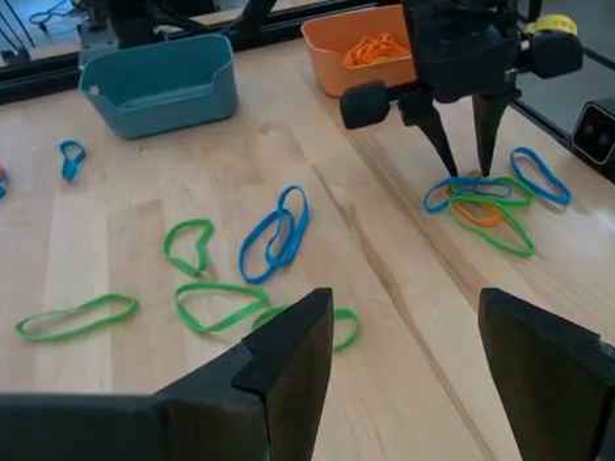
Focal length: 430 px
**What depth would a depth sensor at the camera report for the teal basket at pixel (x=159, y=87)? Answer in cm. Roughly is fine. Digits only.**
50

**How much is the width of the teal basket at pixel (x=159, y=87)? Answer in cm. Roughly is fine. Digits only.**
14

